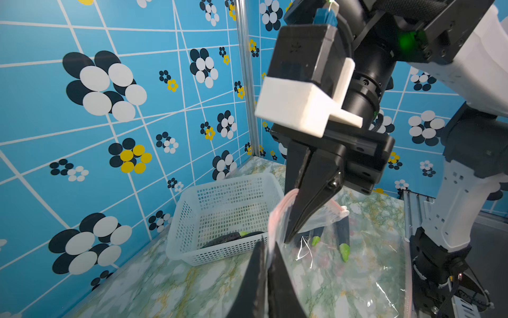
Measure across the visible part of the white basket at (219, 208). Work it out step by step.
True span: about 25.4 cm
Opposite edges: (214, 182), (232, 255)
Apparent span = sqrt((232 - 214)^2 + (255 - 182)^2) = 75 px
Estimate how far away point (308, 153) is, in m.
0.154
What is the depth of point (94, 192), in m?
0.478
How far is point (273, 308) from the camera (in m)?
0.061
